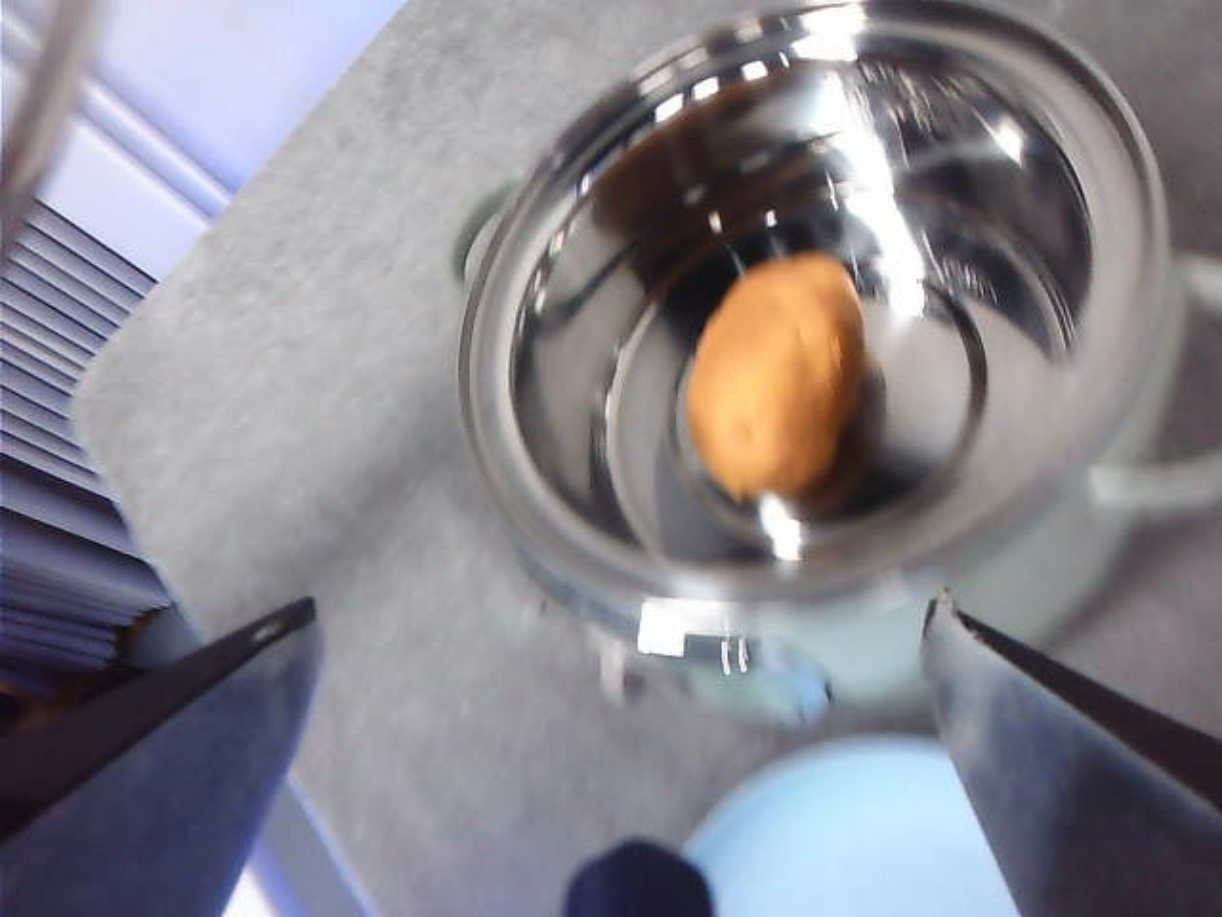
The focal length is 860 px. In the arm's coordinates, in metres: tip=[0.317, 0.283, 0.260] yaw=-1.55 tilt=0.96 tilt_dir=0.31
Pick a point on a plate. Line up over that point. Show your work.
Plate: pixel (860, 841)
Where the gripper would land: (852, 827)
Offset right in the picture ≈ 0.002 m
Offset up in the picture ≈ -0.004 m
Picture right, in the arm's axes = (cos(yaw), sin(yaw)) = (cos(-1.55), sin(-1.55)) = (0.021, -1.000)
Picture up, in the arm's axes = (-sin(yaw), cos(yaw)) = (1.000, 0.021)
Move = offset right · picture right + offset up · picture up = 0.002 · (0.021, -1.000) + (-0.004) · (1.000, 0.021) = (-0.004, -0.002) m
Target = tip + move = (0.317, 0.283) + (-0.004, -0.002) = (0.313, 0.281) m
Length of the move = √((-0.004)² + (-0.002)²) = 0.004 m
Lined up to begin with (within 0.02 m)? 0.004 < 0.02, so yes
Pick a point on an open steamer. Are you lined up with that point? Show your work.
Open steamer: pixel (575, 554)
Where the gripper would land: (852, 827)
Offset right in the picture ≈ -0.061 m
Offset up in the picture ≈ 0.067 m
Picture right, in the arm's axes = (cos(yaw), sin(yaw)) = (cos(-1.55), sin(-1.55)) = (0.021, -1.000)
Picture up, in the arm's axes = (-sin(yaw), cos(yaw)) = (1.000, 0.021)
Move = offset right · picture right + offset up · picture up = -0.061 · (0.021, -1.000) + 0.067 · (1.000, 0.021) = (0.066, 0.062) m
Target = tip + move = (0.317, 0.283) + (0.066, 0.062) = (0.383, 0.345) m
Length of the move = √(0.066² + 0.062²) = 0.091 m
Lined up (within 0.02 m)? 0.091 ≥ 0.02, so no
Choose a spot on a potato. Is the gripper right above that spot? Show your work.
Potato: pixel (774, 375)
Where the gripper would land: (852, 827)
Offset right in the picture ≈ 0.005 m (measured parallel to the ground, though from here the point appears left of the landing spot)
Offset up in the picture ≈ 0.134 m
Picture right, in the arm's axes = (cos(yaw), sin(yaw)) = (cos(-1.55), sin(-1.55)) = (0.021, -1.000)
Picture up, in the arm's axes = (-sin(yaw), cos(yaw)) = (1.000, 0.021)
Move = offset right · picture right + offset up · picture up = 0.005 · (0.021, -1.000) + 0.134 · (1.000, 0.021) = (0.134, -0.002) m
Target = tip + move = (0.317, 0.283) + (0.134, -0.002) = (0.451, 0.281) m
Length of the move = √(0.134² + (-0.002)²) = 0.134 m
Lined up (within 0.02 m)? 0.134 ≥ 0.02, so no
